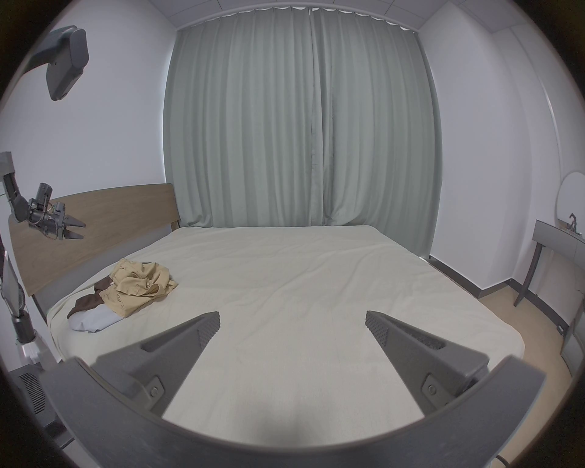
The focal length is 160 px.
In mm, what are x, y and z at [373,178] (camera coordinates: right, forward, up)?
(751, 1310, 513)

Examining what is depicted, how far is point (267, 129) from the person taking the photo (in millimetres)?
1230

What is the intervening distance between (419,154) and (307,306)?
1.708m

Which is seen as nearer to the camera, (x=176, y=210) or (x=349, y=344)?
(x=349, y=344)

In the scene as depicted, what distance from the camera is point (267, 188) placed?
1405mm

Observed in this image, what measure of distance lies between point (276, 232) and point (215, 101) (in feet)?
4.528

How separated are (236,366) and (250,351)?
0.163 ft

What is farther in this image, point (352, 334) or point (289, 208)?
point (289, 208)

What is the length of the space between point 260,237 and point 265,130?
0.940 meters

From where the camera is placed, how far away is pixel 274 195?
1.422m

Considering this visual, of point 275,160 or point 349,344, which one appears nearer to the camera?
point 349,344

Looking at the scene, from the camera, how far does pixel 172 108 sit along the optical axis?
1.063 meters

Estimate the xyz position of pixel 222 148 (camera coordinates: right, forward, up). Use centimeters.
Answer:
(-64.6, 128.7, 80.1)

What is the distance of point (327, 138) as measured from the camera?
120.1 centimetres

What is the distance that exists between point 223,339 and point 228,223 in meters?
1.311

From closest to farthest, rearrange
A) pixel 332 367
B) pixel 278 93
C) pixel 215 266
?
1. pixel 332 367
2. pixel 215 266
3. pixel 278 93

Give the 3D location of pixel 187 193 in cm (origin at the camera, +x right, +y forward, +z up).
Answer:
(-103.3, 136.8, 40.5)

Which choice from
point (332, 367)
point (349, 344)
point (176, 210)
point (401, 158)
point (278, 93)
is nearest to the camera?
point (332, 367)

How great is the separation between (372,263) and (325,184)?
85.0 centimetres

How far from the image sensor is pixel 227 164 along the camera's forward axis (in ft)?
4.327

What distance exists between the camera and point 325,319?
1.394 feet

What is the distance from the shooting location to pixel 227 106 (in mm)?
1123

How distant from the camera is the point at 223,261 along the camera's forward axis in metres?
0.793
